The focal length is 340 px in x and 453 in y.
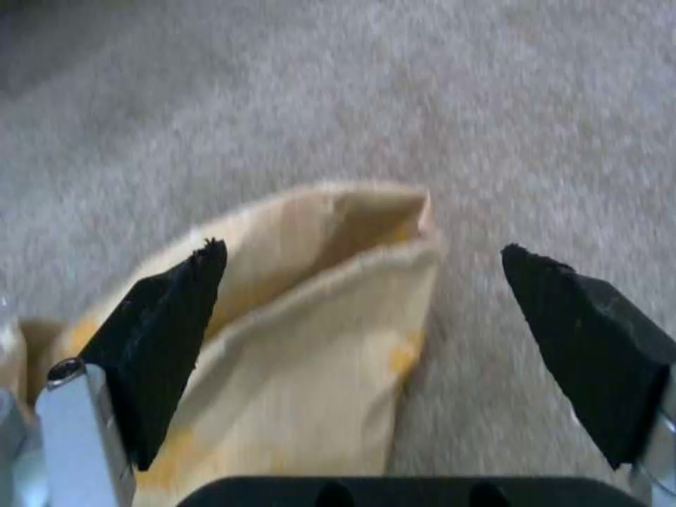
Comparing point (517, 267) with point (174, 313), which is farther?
point (517, 267)

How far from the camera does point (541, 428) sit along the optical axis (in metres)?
0.154

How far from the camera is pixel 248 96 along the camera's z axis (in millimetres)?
265

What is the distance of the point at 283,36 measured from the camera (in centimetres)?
29.3

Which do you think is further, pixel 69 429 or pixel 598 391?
pixel 598 391

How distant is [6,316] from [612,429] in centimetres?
28.7

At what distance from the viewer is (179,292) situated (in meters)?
0.095

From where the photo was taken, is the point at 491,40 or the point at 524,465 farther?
the point at 491,40

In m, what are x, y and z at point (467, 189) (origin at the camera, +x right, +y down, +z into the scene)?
(0.080, -0.030, 0.212)

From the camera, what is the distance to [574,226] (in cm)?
19.5

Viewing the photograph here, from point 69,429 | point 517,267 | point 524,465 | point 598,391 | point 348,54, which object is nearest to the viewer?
point 69,429

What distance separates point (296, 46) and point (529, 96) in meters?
0.182

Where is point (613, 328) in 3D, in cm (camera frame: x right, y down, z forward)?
(6.4, 1.3, 7.9)

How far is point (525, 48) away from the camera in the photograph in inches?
10.41

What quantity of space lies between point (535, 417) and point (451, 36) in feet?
0.735

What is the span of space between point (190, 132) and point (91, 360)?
0.679 ft

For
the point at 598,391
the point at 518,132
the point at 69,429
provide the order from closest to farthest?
the point at 69,429 → the point at 598,391 → the point at 518,132

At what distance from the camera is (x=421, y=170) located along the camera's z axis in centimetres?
22.0

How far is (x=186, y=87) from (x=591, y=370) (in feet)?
0.962

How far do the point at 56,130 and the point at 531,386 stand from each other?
35.2 cm

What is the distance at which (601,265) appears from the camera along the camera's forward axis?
184mm

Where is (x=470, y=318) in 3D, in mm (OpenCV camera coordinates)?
(68, 25, 178)

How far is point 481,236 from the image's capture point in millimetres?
197
